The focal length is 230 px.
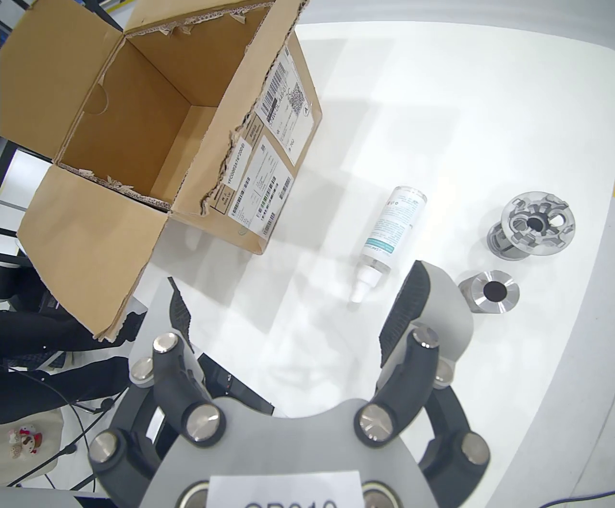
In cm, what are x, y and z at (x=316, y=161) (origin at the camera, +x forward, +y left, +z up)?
(34.3, -2.6, 13.9)

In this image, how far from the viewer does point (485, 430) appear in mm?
216

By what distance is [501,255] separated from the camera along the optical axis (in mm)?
234

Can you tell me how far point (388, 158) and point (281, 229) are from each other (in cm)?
17.9

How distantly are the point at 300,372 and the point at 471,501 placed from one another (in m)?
0.215

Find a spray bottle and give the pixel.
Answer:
(389,232)

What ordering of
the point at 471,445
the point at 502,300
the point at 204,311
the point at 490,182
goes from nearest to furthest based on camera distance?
the point at 471,445
the point at 502,300
the point at 490,182
the point at 204,311

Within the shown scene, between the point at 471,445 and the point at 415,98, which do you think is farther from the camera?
the point at 415,98

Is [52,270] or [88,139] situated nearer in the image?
[52,270]

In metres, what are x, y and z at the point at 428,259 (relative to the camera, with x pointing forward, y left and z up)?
(0.266, -0.152, -0.005)

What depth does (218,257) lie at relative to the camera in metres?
0.377

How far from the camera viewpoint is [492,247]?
0.239m

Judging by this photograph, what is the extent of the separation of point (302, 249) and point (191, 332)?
0.720 feet

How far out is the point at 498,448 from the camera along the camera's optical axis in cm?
20.9

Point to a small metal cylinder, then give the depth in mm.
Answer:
(489, 290), 198 mm

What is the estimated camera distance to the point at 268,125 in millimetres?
248

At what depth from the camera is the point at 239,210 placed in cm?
26.1

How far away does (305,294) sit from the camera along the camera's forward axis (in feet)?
1.033

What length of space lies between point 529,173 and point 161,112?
536 mm
